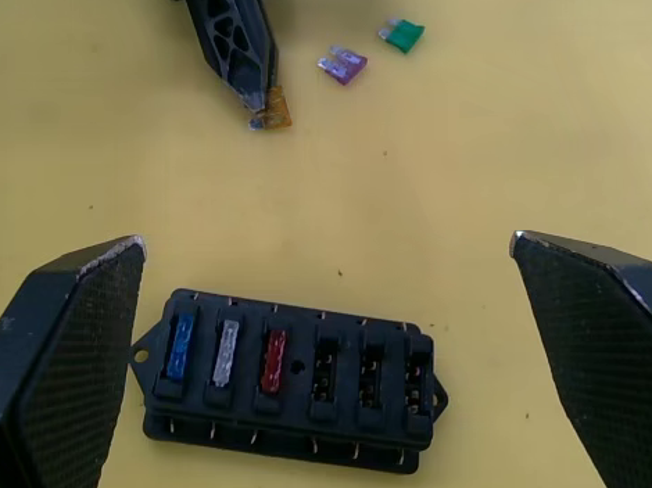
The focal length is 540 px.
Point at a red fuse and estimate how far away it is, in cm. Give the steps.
Location: (271, 380)
Endpoints: (269, 392), (277, 330)
Span in the image = sqrt((277 - 269)**2 + (392 - 330)**2) = 63 px
Real span ~ 2.0 cm
Distance = focal length * real span / span in the image = 540 * 2.0 / 63 = 17.1 cm
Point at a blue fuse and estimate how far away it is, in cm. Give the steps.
Location: (175, 368)
Endpoints: (173, 379), (187, 314)
Span in the image = sqrt((187 - 173)**2 + (379 - 314)**2) = 66 px
Real span ~ 2.1 cm
Distance = focal length * real span / span in the image = 540 * 2.1 / 66 = 17.2 cm
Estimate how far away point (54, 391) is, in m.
0.06
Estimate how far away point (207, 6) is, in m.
0.23
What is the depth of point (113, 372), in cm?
8.7
